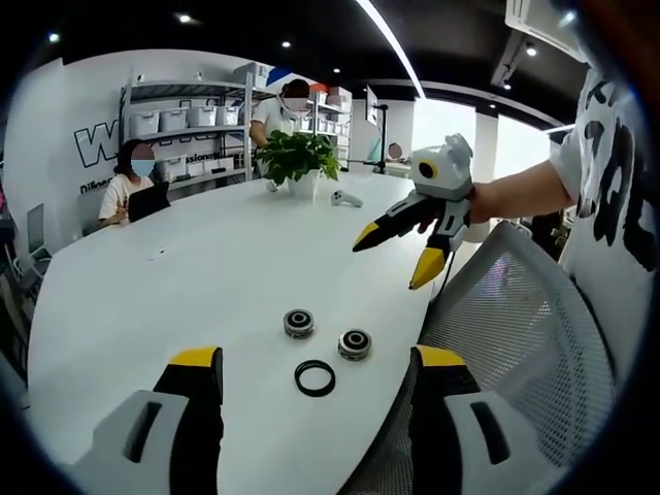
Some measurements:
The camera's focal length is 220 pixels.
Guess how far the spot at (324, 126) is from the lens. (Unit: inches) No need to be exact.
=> Approx. 138 inches.
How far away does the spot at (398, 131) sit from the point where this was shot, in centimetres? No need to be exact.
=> Approx. 458 centimetres.
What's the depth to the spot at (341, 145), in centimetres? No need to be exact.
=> Approx. 413 centimetres.
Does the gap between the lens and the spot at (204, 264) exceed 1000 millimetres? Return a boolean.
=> False
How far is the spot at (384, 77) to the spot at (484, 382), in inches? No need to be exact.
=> Approx. 204 inches.
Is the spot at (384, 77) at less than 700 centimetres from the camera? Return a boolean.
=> True
